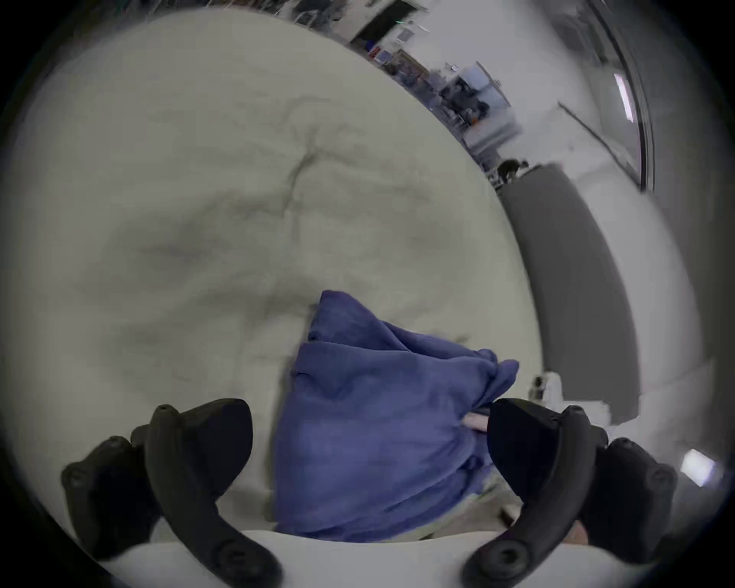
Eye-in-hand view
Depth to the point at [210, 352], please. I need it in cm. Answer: 10.1 cm
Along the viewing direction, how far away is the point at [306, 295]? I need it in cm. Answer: 15.1 cm
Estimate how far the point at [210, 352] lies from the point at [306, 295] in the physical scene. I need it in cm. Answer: 7.5 cm
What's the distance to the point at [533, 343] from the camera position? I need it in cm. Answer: 65.8 cm
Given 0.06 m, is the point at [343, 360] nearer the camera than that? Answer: No
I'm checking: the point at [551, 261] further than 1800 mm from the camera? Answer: No
